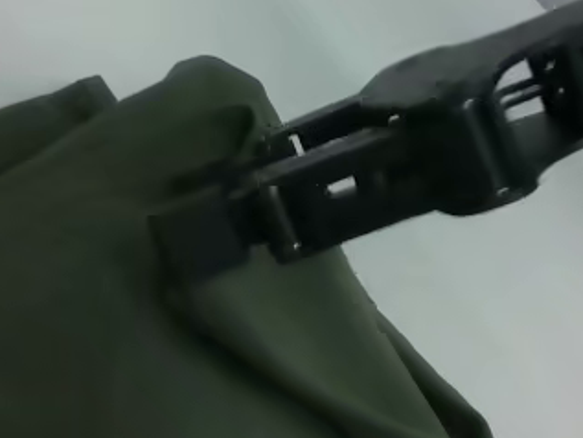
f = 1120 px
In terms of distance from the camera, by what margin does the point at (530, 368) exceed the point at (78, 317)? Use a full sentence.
The range offset of the point at (530, 368) beyond the point at (78, 317) is 20.3 cm.

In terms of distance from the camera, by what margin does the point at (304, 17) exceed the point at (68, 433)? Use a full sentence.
The range offset of the point at (304, 17) beyond the point at (68, 433) is 30.5 cm.

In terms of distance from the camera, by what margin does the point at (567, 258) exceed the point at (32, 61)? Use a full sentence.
The range offset of the point at (567, 258) beyond the point at (32, 61) is 19.1 cm.

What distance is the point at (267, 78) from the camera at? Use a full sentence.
From the lens, the point at (267, 78) is about 51.7 cm away.

